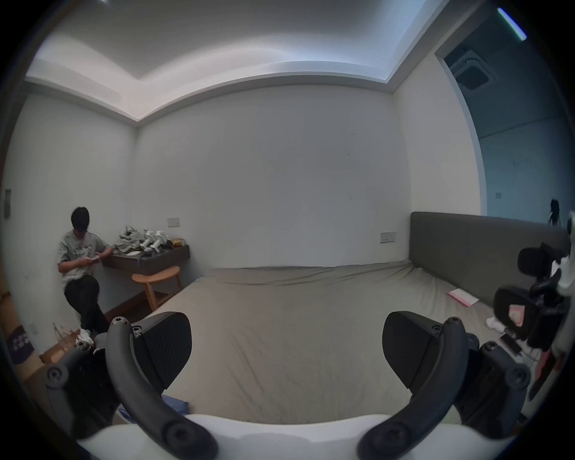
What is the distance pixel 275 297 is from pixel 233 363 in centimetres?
55.2

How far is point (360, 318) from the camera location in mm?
729

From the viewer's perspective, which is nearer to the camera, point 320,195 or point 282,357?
point 282,357

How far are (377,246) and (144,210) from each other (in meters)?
2.627

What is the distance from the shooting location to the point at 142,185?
154.8cm

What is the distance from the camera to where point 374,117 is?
1318mm

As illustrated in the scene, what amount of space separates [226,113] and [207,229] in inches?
47.56

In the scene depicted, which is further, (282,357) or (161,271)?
(161,271)

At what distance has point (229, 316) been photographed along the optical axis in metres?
0.813

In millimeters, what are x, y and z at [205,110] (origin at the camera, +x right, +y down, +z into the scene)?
(-888, -1308, 1403)

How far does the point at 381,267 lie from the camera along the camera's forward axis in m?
1.372

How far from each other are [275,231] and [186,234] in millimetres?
961

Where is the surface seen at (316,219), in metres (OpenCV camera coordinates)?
(0.250, -0.095, 1.478)

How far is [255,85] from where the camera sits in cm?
130.0

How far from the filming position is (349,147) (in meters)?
1.380

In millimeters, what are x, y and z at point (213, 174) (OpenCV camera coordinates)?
(-720, -541, 1484)

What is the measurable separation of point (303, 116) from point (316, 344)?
1.735m

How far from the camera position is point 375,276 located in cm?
119.3

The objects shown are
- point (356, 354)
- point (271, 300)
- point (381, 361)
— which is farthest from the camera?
point (271, 300)

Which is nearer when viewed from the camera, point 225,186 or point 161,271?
point 161,271

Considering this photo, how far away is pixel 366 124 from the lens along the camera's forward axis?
4.383 feet

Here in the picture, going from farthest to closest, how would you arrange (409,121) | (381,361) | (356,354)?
(409,121), (356,354), (381,361)

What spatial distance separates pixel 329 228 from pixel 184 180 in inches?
60.42
